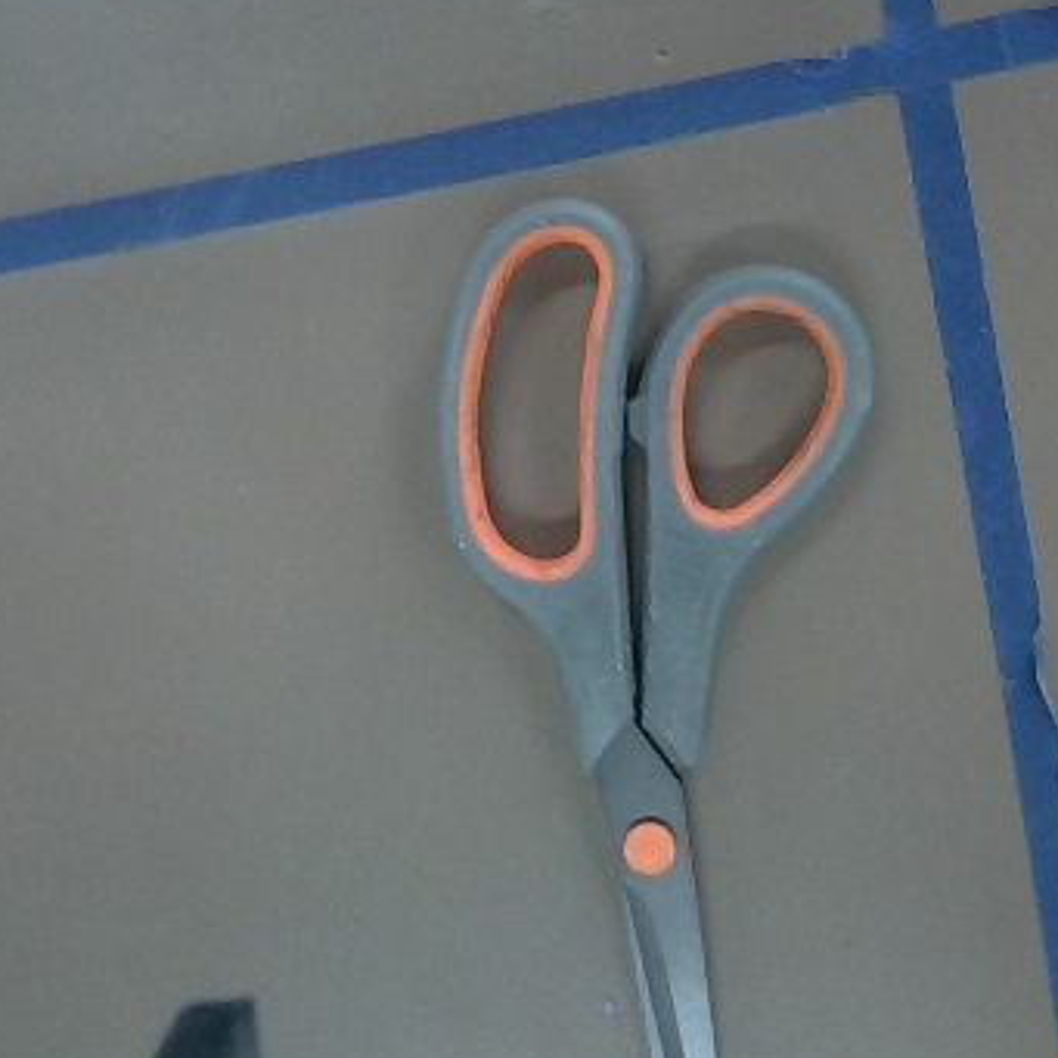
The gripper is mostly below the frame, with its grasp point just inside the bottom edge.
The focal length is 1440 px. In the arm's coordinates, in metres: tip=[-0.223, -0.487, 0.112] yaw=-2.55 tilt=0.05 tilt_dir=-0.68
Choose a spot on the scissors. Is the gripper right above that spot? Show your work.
Scissors: pixel (634, 684)
Spot straight below the gripper: (660, 778)
Gap right in the image ≈ -0.004 m
Gap up in the image ≈ 0.019 m
Image right, in the arm's axes = (cos(yaw), sin(yaw)) = (cos(-2.55), sin(-2.55)) = (-0.830, -0.558)
Image up, in the arm's axes = (-sin(yaw), cos(yaw)) = (0.558, -0.830)
Move = gap right × image right + gap up × image up = -0.004 × (-0.830, -0.558) + 0.019 × (0.558, -0.830) = (0.014, -0.014) m
New position = tip + move = (-0.223, -0.487) + (0.014, -0.014) = (-0.209, -0.501) m
Distance to move = √(0.014² + (-0.014)²) = 0.01980 m
Lined up (within 0.02 m)? 0.01980 < 0.02, so yes
